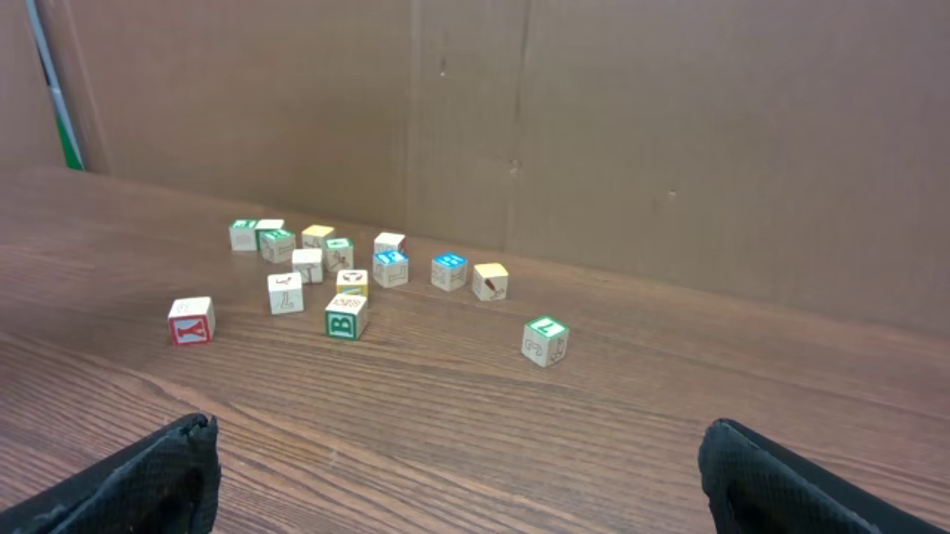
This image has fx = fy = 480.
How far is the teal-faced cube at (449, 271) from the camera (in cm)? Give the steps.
Physical size ≈ 4.2 cm
Endpoints: (449, 252), (449, 289)
Size in pixels = 289 − 252 = 37 px
Depth = focal length × physical size / size in pixels = 480 × 4.2 / 37 = 54.5 cm
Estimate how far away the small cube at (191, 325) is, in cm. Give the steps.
Physical size ≈ 3.9 cm
Endpoints: (189, 299), (193, 343)
Size in pixels = √((193 − 189)² + (343 − 299)²) = 44 px
Depth = focal length × physical size / size in pixels = 480 × 3.9 / 44 = 42.5 cm
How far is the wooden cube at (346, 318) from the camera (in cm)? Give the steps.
Physical size ≈ 4.0 cm
Endpoints: (345, 338), (348, 295)
Size in pixels = √((348 − 345)² + (338 − 295)²) = 43 px
Depth = focal length × physical size / size in pixels = 480 × 4.0 / 43 = 44.7 cm
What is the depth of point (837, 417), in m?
0.390
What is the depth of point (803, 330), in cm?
51.5
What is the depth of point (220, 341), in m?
0.428
